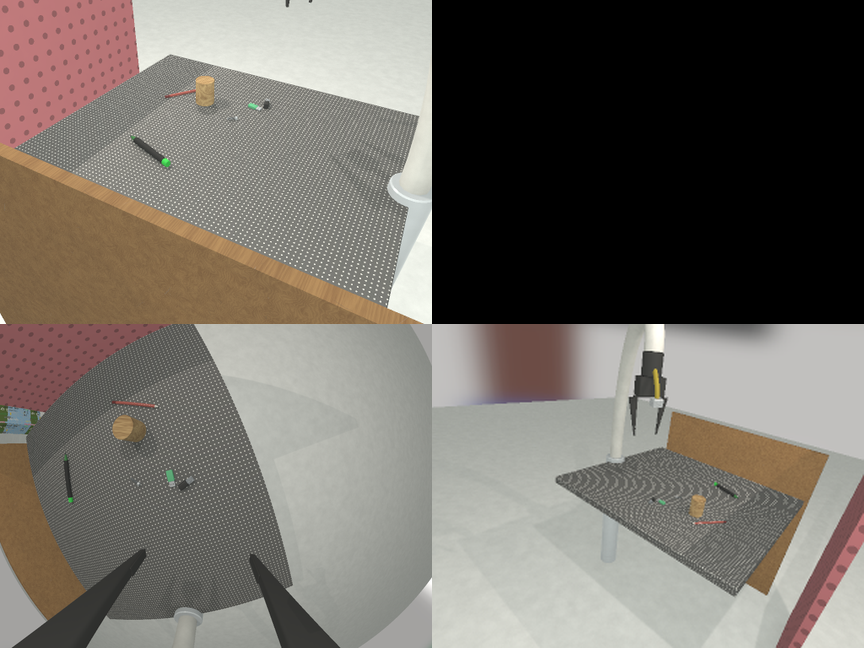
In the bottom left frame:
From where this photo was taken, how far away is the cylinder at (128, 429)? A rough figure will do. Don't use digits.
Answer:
twenty-eight centimetres
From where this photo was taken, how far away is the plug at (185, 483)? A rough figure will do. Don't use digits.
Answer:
thirty-five centimetres
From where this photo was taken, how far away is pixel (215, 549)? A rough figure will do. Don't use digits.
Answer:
thirty-nine centimetres
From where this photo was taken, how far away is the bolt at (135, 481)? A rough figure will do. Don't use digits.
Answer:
thirty-six centimetres
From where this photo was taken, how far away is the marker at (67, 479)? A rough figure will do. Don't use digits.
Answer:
thirty-six centimetres
